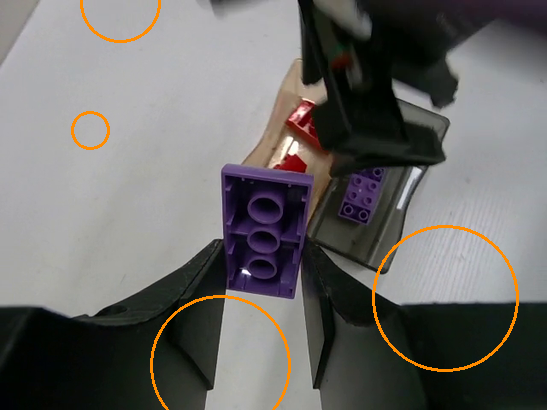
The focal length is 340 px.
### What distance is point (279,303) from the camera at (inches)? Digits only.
13.7

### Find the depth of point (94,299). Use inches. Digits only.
14.1

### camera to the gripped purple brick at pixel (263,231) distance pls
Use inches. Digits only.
5.0

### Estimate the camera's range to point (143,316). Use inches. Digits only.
2.6

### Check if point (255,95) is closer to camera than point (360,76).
No.

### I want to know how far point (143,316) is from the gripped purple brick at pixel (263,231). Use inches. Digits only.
2.6

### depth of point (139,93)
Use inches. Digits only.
15.7

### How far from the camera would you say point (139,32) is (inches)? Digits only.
16.3

